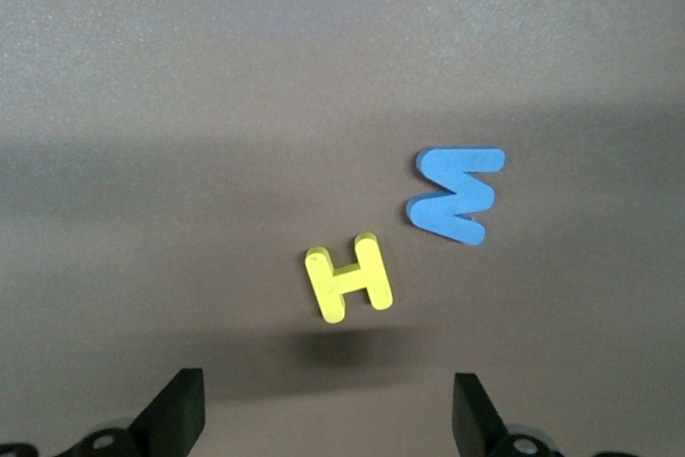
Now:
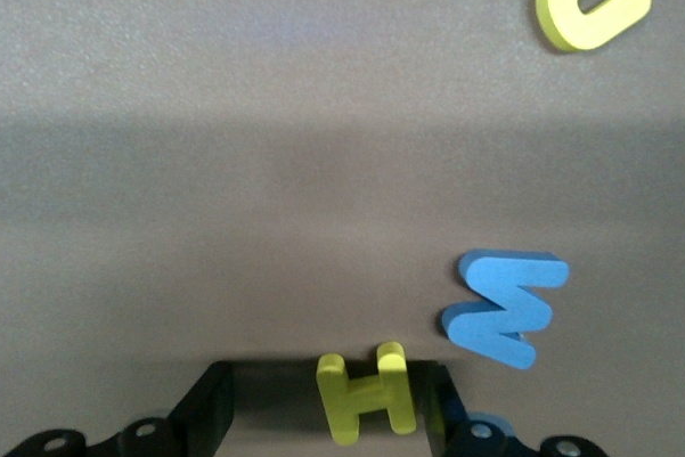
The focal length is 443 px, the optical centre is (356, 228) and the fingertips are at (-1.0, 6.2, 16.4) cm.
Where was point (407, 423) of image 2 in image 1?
[384, 297]
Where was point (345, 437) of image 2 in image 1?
[334, 313]
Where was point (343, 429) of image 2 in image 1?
[331, 306]
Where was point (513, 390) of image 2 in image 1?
[470, 268]
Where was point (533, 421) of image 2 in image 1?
[490, 294]
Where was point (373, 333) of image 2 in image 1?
[350, 226]
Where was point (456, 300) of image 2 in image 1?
[416, 192]
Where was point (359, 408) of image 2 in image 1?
[343, 289]
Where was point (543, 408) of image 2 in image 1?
[497, 282]
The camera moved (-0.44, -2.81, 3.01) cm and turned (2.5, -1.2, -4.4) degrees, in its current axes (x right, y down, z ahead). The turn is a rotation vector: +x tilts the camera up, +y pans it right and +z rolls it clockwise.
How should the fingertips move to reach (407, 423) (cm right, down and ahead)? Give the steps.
In image 1: (384, 297)
Lens distortion: small
With the camera's turn undone = (384, 297) rotated by (-2.5, 1.2, 4.4) degrees = (387, 319)
Parallax in y = 319 - 423 = -104 px
Pixels from centre = 319 - 228 = 91 px
Depth = (focal length * move down - pixels from centre * move ahead) / parallax = (443 * (-2.81) - 91 * 3.01) / (-104) = (-1244.83 - 273.91) / (-104) = -1518.74 / (-104) = 14.6 cm
Right of the camera = (x - centre x) * depth / focal length = (407 - 356) * 14.6 / 443 = 1.7 cm
Down from the camera = (y - centre y) * depth / focal length = (423 - 228) * 14.6 / 443 = 6.4 cm
Offset = (right, down, depth) - fingertips = (1.7, 6.4, 14.6) - (-1.0, 6.2, 16.4) = (2.7, 0.2, -1.8) cm
Between the fingers? maybe
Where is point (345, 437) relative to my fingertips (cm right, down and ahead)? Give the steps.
In image 1: (334, 313)
Lens distortion: small
With the camera's turn undone = (334, 313) rotated by (-2.5, 1.2, 4.4) degrees = (336, 332)
Parallax in y = 332 - 437 = -105 px
Pixels from centre = 332 - 228 = 104 px
Depth = (focal length * move down - pixels from centre * move ahead) / parallax = (443 * (-2.81) - 104 * 3.01) / (-105) = (-1244.83 - 313.04) / (-105) = -1557.87 / (-105) = 14.8 cm
Right of the camera = (x - centre x) * depth / focal length = (345 - 356) * 14.8 / 443 = -0.4 cm
Down from the camera = (y - centre y) * depth / focal length = (437 - 228) * 14.8 / 443 = 7.0 cm
Offset = (right, down, depth) - fingertips = (-0.4, 7.0, 14.8) - (-1.0, 6.2, 16.4) = (0.6, 0.8, -1.6) cm
Between the fingers? yes
